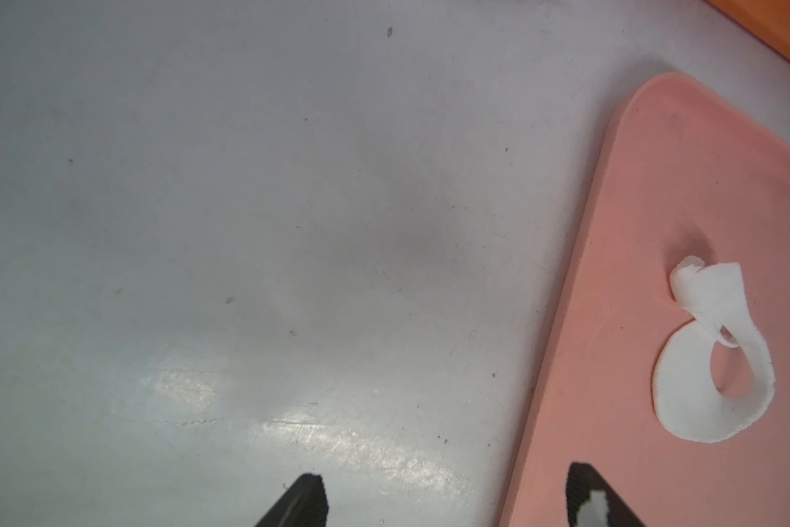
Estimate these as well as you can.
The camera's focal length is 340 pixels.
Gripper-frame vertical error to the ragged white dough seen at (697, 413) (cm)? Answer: 6.5 centimetres down
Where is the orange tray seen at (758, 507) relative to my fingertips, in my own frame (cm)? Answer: 25.1 centimetres to the right; 16.5 centimetres down; 9.7 centimetres forward
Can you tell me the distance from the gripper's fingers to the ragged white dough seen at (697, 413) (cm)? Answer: 19.5 centimetres
